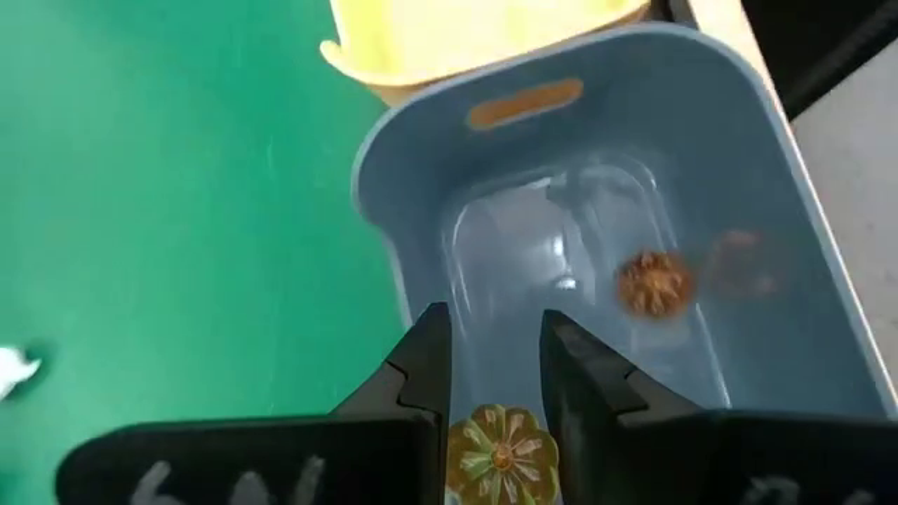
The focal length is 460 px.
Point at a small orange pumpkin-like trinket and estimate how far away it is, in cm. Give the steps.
Pixel: (653, 275)
Opposite edges: (618, 284), (692, 284)
Size in pixels = 692 - 618 = 74 px
Physical size ≈ 2.5 cm
Depth = focal length · physical size / size in pixels = 460 · 2.5 / 74 = 15.5 cm
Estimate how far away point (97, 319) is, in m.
0.199
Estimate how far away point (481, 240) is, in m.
0.176
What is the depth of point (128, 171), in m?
0.211
